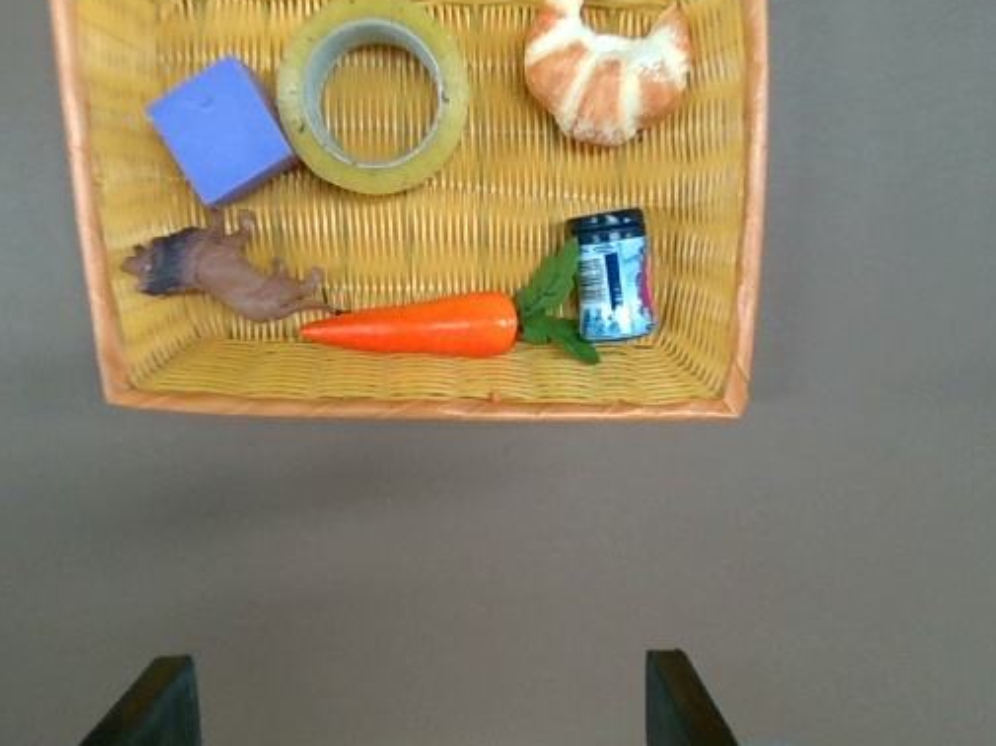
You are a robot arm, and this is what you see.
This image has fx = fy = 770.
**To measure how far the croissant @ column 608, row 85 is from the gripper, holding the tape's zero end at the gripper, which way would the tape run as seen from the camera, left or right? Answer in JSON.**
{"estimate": "right"}

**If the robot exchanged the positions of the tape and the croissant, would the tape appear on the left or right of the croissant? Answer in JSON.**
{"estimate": "right"}

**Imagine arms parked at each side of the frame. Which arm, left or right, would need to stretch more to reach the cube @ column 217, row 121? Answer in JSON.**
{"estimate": "right"}

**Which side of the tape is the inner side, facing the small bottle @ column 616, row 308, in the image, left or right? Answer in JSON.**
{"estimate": "right"}

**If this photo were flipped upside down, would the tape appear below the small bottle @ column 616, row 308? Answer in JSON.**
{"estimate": "yes"}

